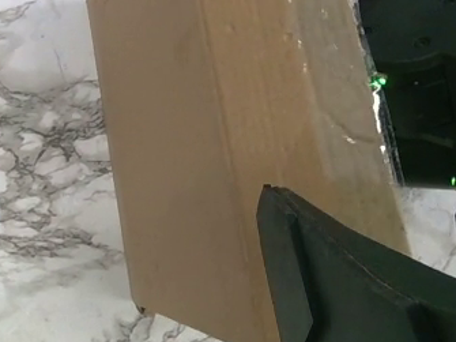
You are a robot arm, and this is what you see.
> Teleop check — nudging the hand 2 centimetres forward, would it still be short of the box at <234, 78>? Answer yes or no.
yes
> The box at <234, 78> sideways from the fingers: how far? No need to be exact. Write numbers in words.
three centimetres right
